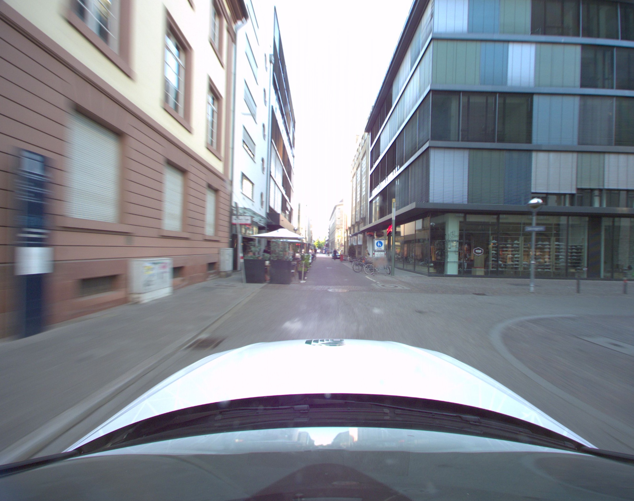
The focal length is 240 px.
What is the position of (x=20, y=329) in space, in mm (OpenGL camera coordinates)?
(-4751, -1252, -3750)

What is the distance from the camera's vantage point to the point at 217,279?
10.7m

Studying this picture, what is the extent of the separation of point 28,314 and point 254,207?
1420 centimetres

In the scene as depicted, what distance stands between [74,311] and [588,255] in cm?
2259

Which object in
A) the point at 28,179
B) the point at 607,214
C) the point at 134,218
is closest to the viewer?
the point at 28,179

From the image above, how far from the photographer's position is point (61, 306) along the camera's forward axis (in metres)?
4.31

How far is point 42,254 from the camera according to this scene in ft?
12.5

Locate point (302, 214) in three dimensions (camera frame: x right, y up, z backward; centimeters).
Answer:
(-628, 1122, -7796)

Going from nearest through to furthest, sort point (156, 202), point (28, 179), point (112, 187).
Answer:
point (28, 179)
point (112, 187)
point (156, 202)

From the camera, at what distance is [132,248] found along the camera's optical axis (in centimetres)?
602

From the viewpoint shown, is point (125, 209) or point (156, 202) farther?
point (156, 202)

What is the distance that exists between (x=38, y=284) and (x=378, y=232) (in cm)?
2460

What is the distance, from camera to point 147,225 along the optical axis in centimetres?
652

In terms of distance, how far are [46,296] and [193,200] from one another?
5.63 meters

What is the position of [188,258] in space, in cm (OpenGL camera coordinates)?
(-479, -35, -856)

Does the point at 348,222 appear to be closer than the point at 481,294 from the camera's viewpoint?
No

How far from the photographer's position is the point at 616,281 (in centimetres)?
1398

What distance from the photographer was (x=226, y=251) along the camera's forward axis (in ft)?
37.1

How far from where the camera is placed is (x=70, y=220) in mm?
4450

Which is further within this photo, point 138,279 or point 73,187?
point 138,279

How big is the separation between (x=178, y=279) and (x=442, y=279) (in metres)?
12.4

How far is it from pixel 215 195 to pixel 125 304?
6703 mm

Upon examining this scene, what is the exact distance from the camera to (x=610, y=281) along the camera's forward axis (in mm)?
13551
